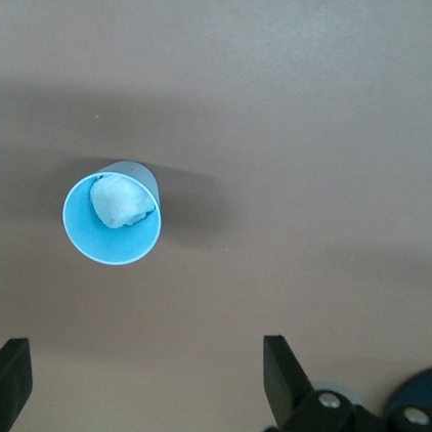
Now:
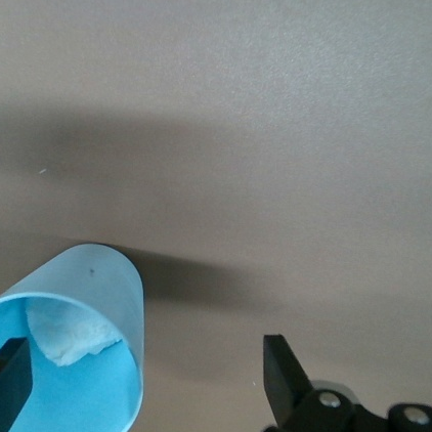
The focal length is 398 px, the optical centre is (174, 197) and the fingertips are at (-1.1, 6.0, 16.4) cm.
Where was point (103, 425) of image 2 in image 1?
[136, 251]
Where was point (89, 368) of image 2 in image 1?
[128, 228]
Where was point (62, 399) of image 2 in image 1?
[116, 241]
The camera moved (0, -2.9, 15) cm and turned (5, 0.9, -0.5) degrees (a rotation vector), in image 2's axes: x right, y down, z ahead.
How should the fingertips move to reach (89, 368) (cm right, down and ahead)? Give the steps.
In image 1: (128, 228)
Lens distortion: small
Corrected for the turn = (128, 228) rotated by (-5, -0.9, 0.5) degrees = (121, 263)
Shift in y = 263 - 368 = -105 px
Pixels from centre = 263 - 197 = 66 px
Depth = (focal length × move down - pixels from centre × move ahead) / shift = (398 × (-2.9) - 66 × 15) / (-105) = (-1154.2 - 990) / (-105) = -2144.2 / (-105) = 20.4 cm
Right of the camera = (x - centre x) × depth / focal length = (89 - 174) × 20.4 / 398 = -4.4 cm
Down from the camera = (y - centre y) × depth / focal length = (368 - 197) × 20.4 / 398 = 8.8 cm
Offset = (right, down, depth) - fingertips = (-4.4, 8.8, 20.4) - (-1.1, 6.0, 16.4) = (-3.3, 2.8, 4.0) cm
Between the fingers? no
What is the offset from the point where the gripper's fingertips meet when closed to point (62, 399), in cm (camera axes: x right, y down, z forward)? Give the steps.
In image 1: (116, 241)
Lens distortion: small
Corrected for the turn = (116, 241) rotated by (-5, -0.9, 0.5) degrees = (108, 276)
Shift in y = 276 - 399 = -123 px
Pixels from centre = 276 - 197 = 79 px
Depth = (focal length × move down - pixels from centre × move ahead) / shift = (398 × (-2.9) - 79 × 15) / (-123) = (-1154.2 - 1185) / (-123) = -2339.2 / (-123) = 19.0 cm
Right of the camera = (x - centre x) × depth / focal length = (62 - 174) × 19.0 / 398 = -5.3 cm
Down from the camera = (y - centre y) × depth / focal length = (399 - 197) × 19.0 / 398 = 9.6 cm
Offset = (right, down, depth) - fingertips = (-5.3, 9.6, 19.0) - (-1.1, 6.0, 16.4) = (-4.2, 3.6, 2.6) cm
Between the fingers? no
